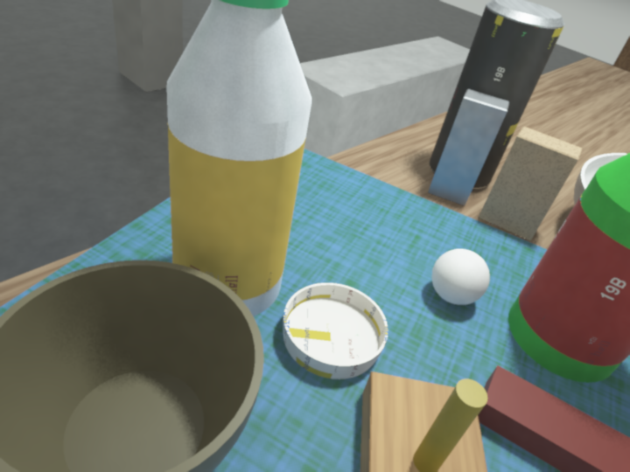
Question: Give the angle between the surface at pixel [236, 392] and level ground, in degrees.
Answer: approximately 69°

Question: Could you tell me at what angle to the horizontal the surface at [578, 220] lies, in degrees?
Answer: approximately 90°

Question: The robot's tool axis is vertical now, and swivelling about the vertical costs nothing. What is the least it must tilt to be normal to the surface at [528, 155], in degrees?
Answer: approximately 90°

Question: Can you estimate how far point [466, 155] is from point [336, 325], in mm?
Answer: approximately 172 mm

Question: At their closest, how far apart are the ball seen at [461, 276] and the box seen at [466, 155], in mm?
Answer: approximately 89 mm

